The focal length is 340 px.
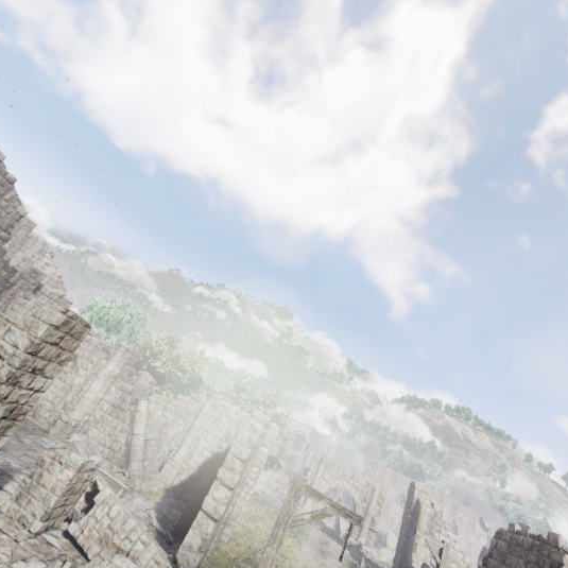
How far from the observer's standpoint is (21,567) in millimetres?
8353

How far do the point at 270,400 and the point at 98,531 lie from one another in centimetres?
2193

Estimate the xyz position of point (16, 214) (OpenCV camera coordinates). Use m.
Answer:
(-17.22, -4.45, 21.26)

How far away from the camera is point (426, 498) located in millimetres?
26547

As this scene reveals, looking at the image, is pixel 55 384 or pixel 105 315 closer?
pixel 55 384

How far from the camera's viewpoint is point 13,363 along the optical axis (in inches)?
268

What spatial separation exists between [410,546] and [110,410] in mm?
22400

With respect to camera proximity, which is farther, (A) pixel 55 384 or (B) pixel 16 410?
(A) pixel 55 384

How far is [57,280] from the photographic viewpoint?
29.0m

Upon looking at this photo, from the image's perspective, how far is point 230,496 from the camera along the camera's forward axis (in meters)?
12.7

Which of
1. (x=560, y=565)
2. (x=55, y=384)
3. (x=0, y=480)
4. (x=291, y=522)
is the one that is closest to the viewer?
(x=291, y=522)

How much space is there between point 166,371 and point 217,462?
14079mm

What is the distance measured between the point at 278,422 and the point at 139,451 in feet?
50.7

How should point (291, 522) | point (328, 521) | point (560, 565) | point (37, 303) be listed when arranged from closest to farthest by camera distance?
point (291, 522) → point (560, 565) → point (37, 303) → point (328, 521)

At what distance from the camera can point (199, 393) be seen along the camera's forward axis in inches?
1283

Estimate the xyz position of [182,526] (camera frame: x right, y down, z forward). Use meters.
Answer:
(-4.42, 10.42, 14.97)

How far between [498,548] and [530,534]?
7.44 feet

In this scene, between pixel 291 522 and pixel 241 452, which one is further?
pixel 241 452

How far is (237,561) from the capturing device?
610 inches

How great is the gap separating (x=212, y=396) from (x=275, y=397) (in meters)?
9.27

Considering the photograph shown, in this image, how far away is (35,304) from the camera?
22.8m

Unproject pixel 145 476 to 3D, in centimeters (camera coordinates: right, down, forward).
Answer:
(-745, 1032, 1853)

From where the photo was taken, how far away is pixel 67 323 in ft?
25.0
